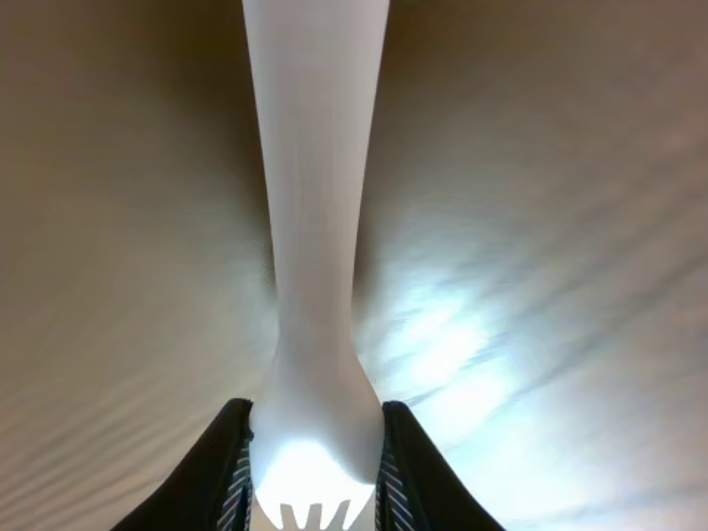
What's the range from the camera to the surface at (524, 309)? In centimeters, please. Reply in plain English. Approximately 12.2 cm.
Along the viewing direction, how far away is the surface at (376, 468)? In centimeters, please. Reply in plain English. It's roughly 9.0 cm from the lens.
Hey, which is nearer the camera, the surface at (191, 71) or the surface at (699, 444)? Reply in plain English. That would be the surface at (191, 71).
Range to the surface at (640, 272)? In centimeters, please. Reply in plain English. That's 11.8 cm.
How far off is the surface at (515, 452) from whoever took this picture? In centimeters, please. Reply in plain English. That's 14.4 cm.
